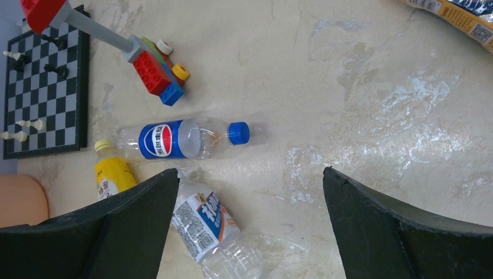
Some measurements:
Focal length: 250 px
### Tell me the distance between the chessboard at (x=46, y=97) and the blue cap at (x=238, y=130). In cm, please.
51.7 centimetres

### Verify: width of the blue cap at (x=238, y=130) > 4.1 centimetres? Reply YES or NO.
NO

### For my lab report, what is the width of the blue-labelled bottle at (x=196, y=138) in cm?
5.3 centimetres

